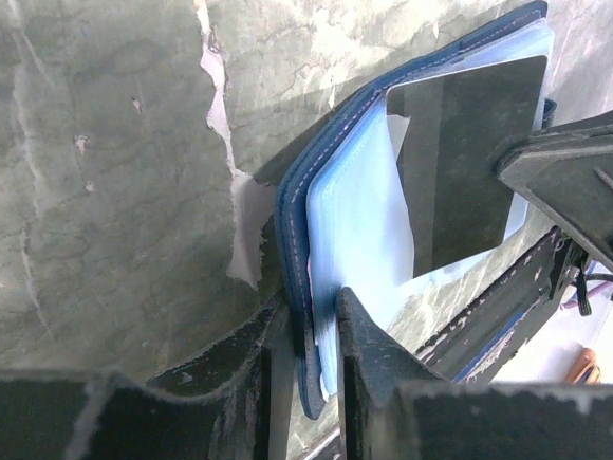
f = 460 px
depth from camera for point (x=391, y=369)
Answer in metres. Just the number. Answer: 0.080
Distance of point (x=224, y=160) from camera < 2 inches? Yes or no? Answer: No.
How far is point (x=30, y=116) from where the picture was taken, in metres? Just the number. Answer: 0.085
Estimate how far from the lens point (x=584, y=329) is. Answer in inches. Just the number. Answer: 25.8
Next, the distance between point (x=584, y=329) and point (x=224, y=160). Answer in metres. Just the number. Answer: 0.717
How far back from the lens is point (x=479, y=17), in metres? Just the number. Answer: 0.163
